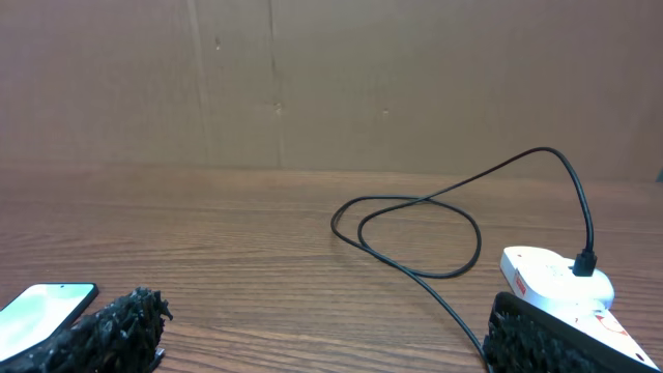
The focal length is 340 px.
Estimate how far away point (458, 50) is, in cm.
52.9
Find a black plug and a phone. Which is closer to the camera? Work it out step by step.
Black plug: pixel (585, 259), depth ≈ 27.7 cm
Phone: pixel (49, 306), depth ≈ 33.0 cm
Depths: 27.7 < 33.0
Closer to the camera: black plug
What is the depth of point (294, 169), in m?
0.647
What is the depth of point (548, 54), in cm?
51.4
